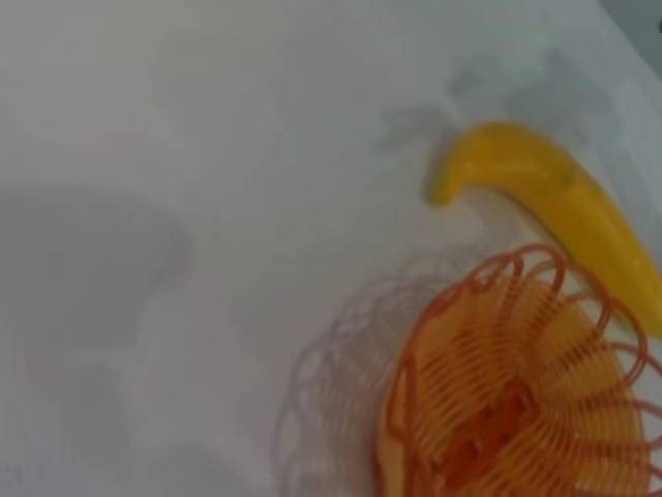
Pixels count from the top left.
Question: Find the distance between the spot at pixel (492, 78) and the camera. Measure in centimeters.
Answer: 43.4 centimeters

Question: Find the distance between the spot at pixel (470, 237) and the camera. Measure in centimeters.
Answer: 33.5 centimeters

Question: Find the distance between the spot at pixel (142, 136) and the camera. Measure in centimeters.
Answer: 24.3 centimeters

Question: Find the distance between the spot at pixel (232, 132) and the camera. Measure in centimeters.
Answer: 27.1 centimeters

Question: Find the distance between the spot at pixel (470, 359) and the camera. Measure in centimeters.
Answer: 27.2 centimeters

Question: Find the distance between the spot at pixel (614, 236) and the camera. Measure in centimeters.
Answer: 36.9 centimeters

